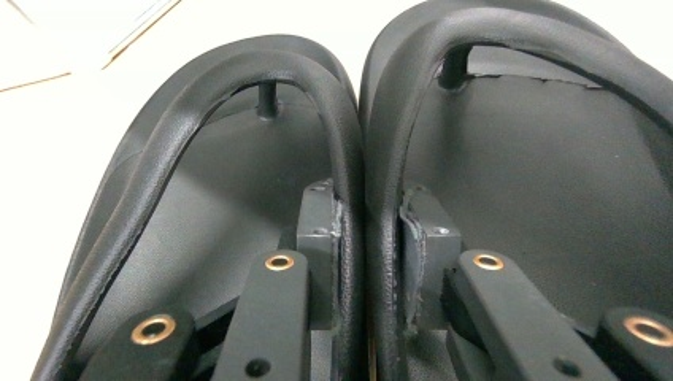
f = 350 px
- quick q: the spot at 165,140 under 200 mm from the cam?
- Yes.
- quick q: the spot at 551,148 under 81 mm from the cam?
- No.
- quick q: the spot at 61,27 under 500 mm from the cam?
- Yes.
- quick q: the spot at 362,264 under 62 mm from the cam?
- No.
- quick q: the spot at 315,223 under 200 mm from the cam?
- Yes.
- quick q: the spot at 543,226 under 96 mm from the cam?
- No.
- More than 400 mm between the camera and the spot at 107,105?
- No.
